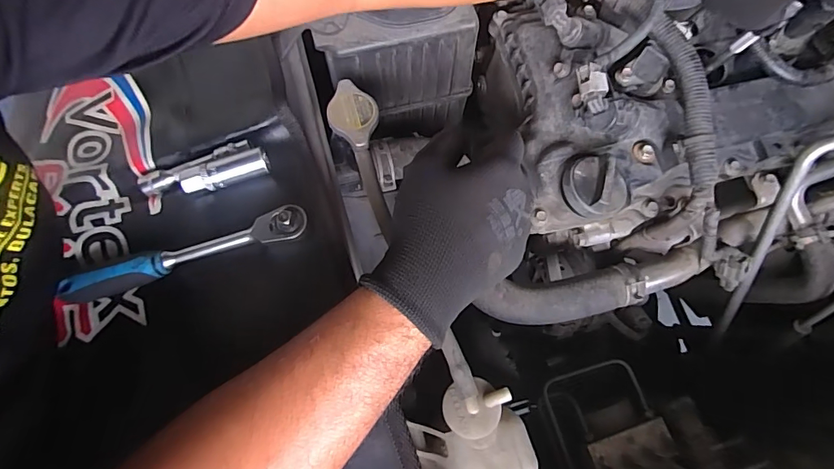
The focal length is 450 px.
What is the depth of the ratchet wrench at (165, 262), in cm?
32.9
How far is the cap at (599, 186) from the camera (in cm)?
37.3
